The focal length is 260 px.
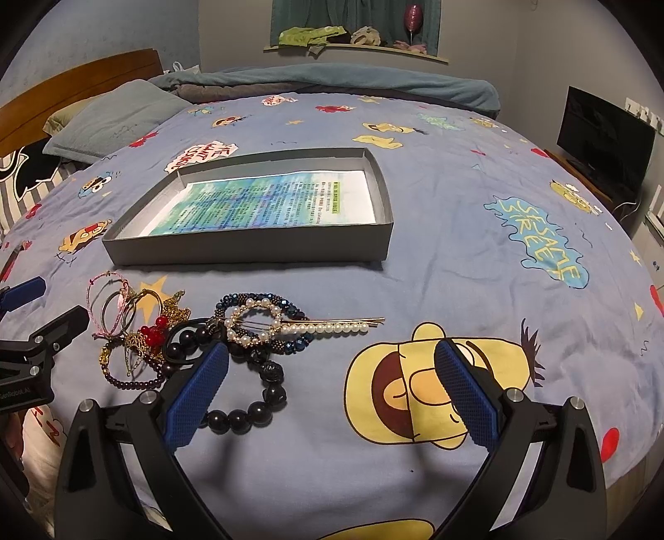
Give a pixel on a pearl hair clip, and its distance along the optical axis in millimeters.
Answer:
(324,328), 163 millimeters

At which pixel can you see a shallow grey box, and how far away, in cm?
[249, 251], 19.8 cm

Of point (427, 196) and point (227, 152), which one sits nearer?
point (427, 196)

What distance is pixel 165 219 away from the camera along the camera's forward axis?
0.905 ft

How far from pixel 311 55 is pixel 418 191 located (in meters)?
2.245

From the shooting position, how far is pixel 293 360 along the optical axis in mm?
157

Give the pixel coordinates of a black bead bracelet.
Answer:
(266,399)

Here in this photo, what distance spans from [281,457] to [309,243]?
0.489 feet

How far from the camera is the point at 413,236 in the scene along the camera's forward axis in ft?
0.769

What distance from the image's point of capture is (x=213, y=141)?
1.681 ft

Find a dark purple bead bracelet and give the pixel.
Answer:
(125,382)

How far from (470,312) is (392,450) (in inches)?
4.43

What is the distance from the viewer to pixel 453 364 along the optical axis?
8.5 centimetres

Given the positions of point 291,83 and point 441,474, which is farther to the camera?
point 291,83

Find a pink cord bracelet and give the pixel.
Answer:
[93,299]

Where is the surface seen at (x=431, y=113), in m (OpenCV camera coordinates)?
(0.368, -0.568, 0.728)

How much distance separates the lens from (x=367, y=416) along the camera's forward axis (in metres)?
0.133

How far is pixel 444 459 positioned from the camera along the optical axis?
112 mm

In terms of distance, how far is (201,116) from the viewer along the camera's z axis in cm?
73.3

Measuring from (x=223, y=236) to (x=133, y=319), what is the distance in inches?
4.65

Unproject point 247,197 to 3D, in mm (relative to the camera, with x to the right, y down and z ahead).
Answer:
(-100, -93, 298)
